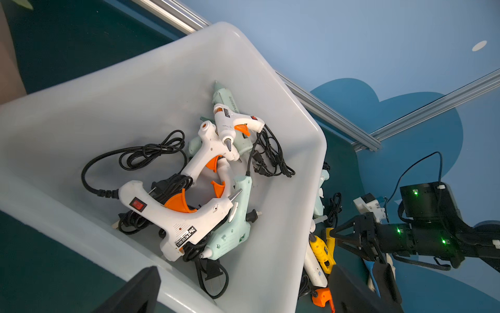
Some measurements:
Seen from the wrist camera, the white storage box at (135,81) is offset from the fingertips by 4.8 in to the left.
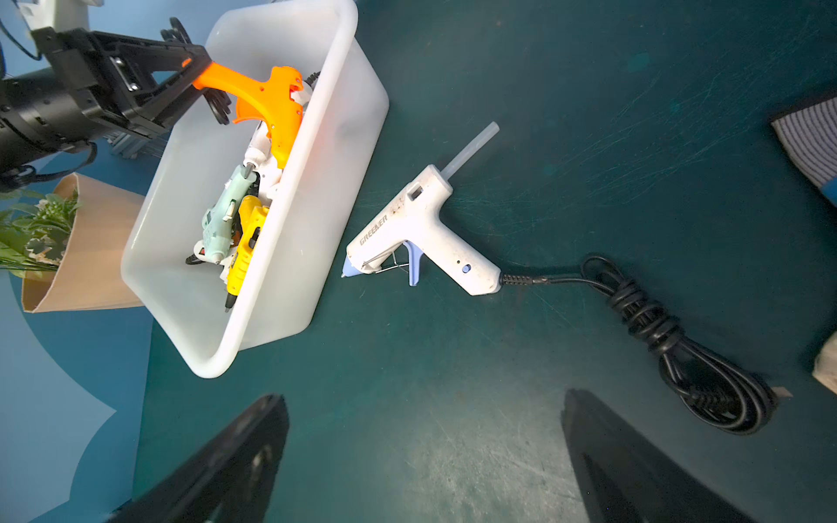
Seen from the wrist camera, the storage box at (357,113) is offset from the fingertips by 3.0 in to the left.
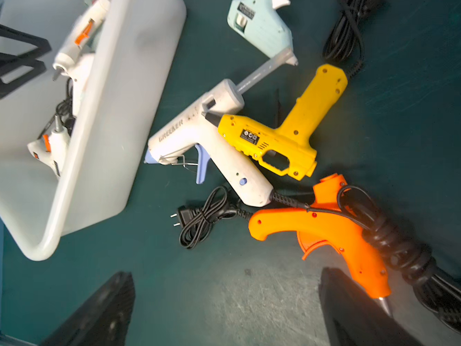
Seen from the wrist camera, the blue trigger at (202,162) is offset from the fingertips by 1.0 in to the left.
